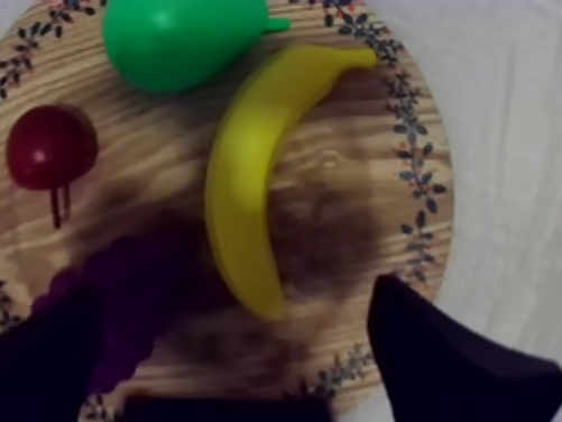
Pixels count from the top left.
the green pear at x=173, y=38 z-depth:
6.9 inches
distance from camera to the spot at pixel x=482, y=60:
9.2 inches
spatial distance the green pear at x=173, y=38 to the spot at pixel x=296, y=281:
5.5 inches
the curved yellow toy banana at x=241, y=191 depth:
7.8 inches
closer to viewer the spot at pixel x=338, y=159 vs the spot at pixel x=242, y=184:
the spot at pixel x=242, y=184
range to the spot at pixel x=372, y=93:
8.8 inches
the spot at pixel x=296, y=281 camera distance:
9.3 inches
